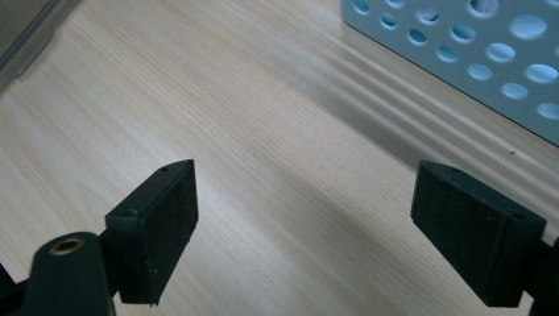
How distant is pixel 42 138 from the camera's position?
0.599 ft

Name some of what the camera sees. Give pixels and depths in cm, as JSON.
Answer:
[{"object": "worktop", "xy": [231, 132], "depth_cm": 16.0}]

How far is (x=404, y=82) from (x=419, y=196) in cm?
7.8

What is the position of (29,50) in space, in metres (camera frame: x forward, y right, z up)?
(0.197, -0.172, 0.074)

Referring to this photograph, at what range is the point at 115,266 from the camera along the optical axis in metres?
0.064

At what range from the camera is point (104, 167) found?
6.71 inches

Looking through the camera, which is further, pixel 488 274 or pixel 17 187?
pixel 17 187

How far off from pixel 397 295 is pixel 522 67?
0.105m

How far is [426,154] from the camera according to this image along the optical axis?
13.9 cm

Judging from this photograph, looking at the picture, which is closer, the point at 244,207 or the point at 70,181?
the point at 244,207

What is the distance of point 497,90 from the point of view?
0.122 metres

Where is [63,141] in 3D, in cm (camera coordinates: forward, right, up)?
(17.9, -13.6, 1.0)

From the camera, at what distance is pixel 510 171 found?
0.430 ft

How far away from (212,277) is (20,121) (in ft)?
0.547

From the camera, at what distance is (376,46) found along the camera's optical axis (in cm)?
15.4

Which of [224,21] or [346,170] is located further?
[224,21]

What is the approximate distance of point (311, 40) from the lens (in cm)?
16.2
